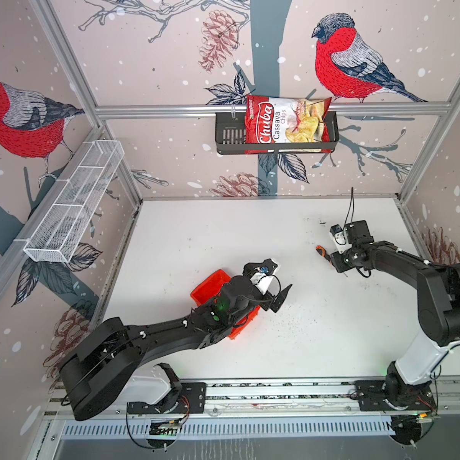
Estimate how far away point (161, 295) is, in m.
0.97
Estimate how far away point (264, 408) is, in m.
0.73
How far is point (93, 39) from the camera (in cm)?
80.1
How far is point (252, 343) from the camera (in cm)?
85.1
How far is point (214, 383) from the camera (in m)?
0.78
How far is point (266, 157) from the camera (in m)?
1.14
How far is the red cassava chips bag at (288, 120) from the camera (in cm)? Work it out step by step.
True span ≈ 13.5 cm
Endpoints: (287, 143), (288, 98)
Span in pixels = √((288 - 287)² + (143 - 98)²) = 45 px
Focal length ≈ 280 px
Depth = focal length × true span / span in pixels = 280 × 13.5 / 45 = 84.0 cm
